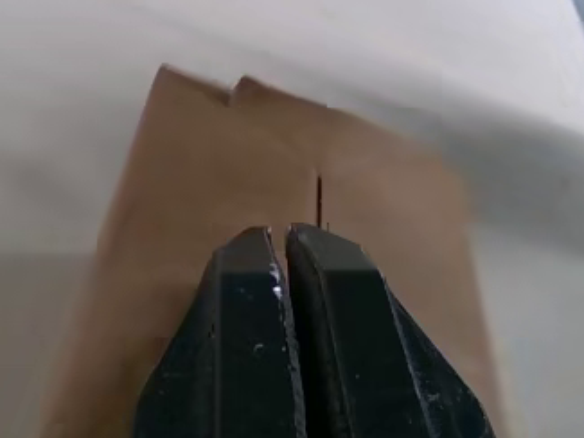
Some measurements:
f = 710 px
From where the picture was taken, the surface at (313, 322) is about 7.2 centimeters away.
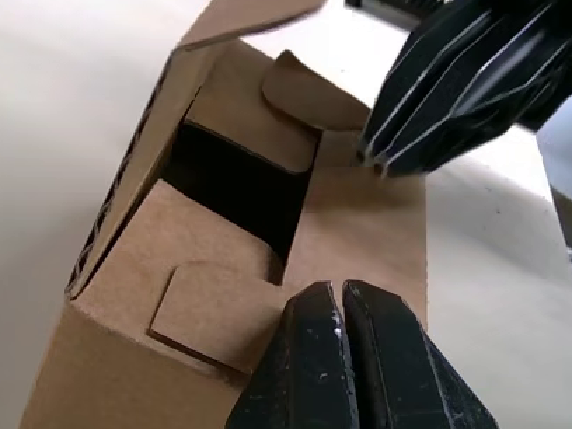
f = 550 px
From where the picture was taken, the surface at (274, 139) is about 13.2 centimeters away.
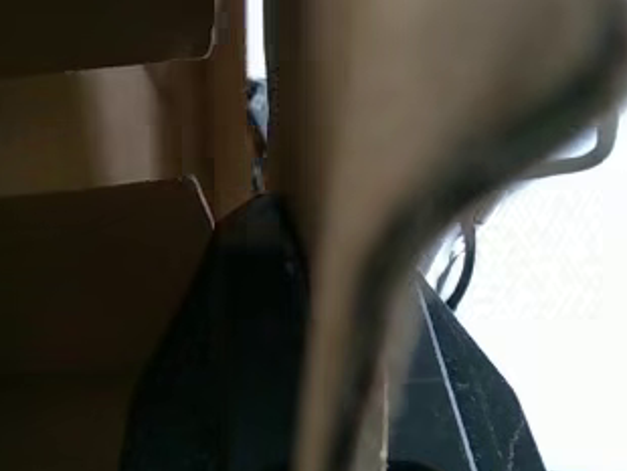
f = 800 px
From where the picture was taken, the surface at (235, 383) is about 6.5 centimeters away.
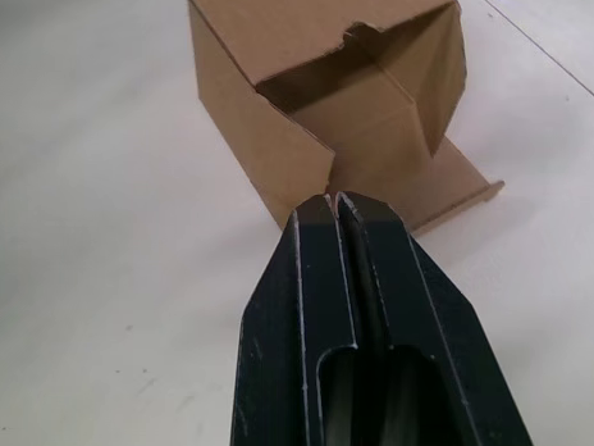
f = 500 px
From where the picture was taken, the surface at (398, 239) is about 7.5 centimeters away.
